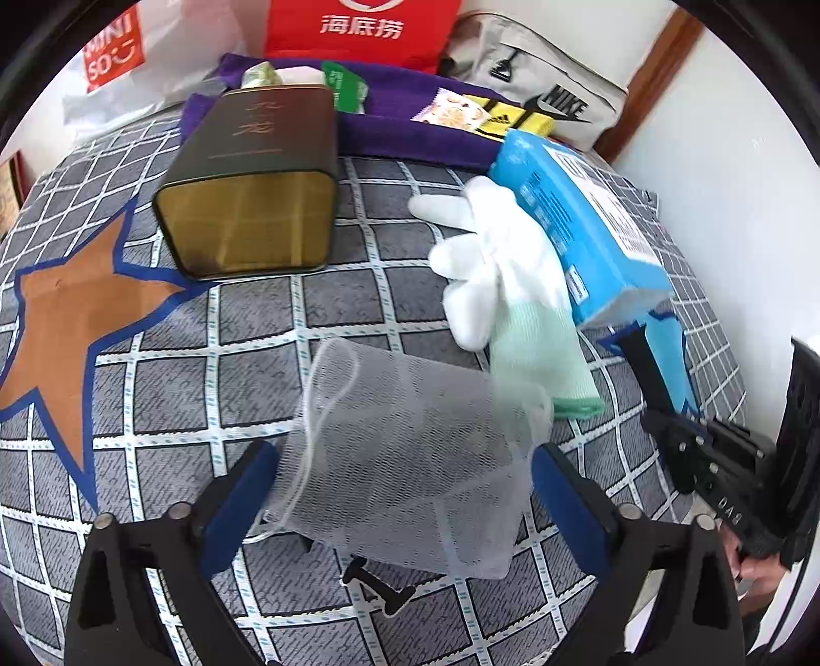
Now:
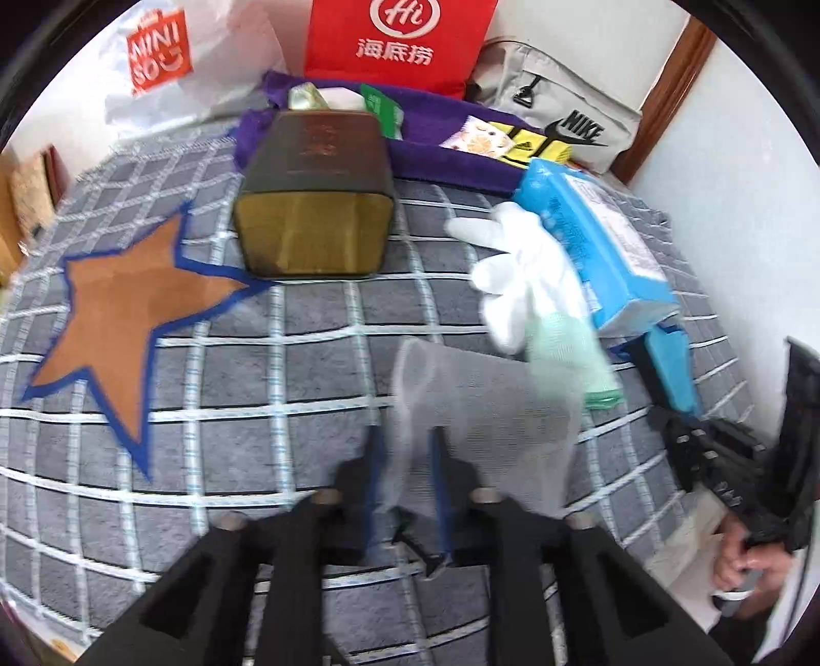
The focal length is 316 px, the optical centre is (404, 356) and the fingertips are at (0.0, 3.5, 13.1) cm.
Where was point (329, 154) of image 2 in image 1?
[265, 132]
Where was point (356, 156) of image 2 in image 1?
[297, 132]
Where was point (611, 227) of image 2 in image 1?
[599, 205]
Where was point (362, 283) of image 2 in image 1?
[308, 277]
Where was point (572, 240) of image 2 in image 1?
[555, 219]
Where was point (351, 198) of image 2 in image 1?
[290, 180]
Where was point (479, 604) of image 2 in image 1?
[453, 636]
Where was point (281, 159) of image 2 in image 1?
[213, 142]
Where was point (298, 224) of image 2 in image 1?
[235, 214]
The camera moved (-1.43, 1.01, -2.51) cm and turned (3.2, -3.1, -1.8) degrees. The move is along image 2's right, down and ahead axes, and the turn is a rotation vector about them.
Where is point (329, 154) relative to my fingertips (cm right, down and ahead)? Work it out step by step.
In image 1: (265, 132)
Lens distortion: too large to triangulate
Estimated depth ≈ 13.7 cm
Right of the camera ≈ -3.9 cm
Down from the camera ≈ -10.5 cm
Offset = (right, down, depth) - fingertips = (-3.9, -10.5, 13.7) - (0.0, 3.5, 13.1) = (-3.9, -14.0, 0.6) cm
Between the fingers? no
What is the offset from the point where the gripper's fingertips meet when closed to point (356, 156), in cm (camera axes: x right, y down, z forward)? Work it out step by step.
In image 1: (297, 132)
Lens distortion: too large to triangulate
Estimated depth ≈ 14.0 cm
Right of the camera ≈ -2.5 cm
Down from the camera ≈ -10.4 cm
Offset = (right, down, depth) - fingertips = (-2.5, -10.4, 14.0) - (0.0, 3.5, 13.1) = (-2.5, -13.9, 0.9) cm
Between the fingers? no
